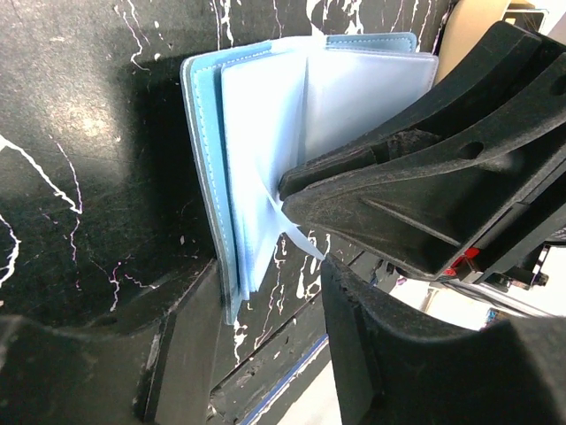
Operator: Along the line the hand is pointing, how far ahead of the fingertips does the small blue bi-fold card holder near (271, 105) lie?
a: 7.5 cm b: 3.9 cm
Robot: b
